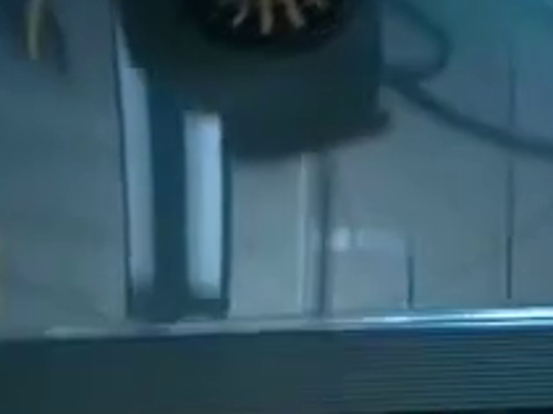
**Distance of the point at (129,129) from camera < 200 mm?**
yep

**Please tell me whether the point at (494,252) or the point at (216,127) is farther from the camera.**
Looks like the point at (216,127).

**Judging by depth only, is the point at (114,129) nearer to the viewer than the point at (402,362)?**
nope

